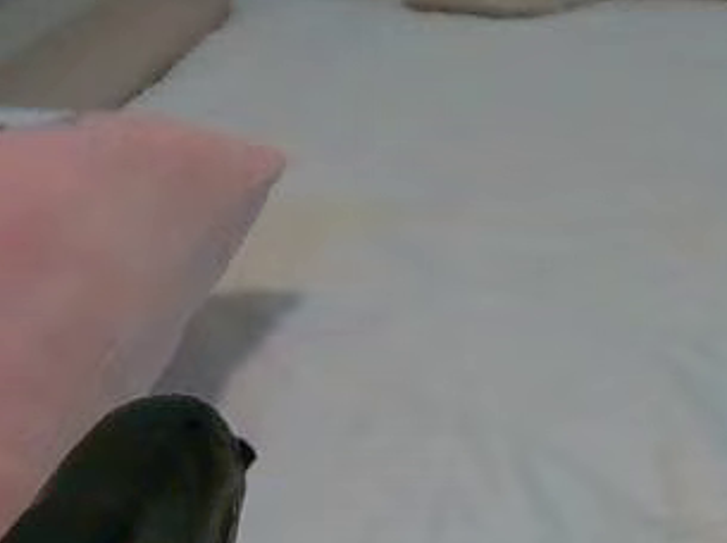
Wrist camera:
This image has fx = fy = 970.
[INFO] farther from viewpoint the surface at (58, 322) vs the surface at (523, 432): the surface at (523, 432)
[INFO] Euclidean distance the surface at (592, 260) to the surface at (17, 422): 33.9 cm
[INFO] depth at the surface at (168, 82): 95.9 cm
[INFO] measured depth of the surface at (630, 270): 52.6 cm
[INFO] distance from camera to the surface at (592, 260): 54.0 cm
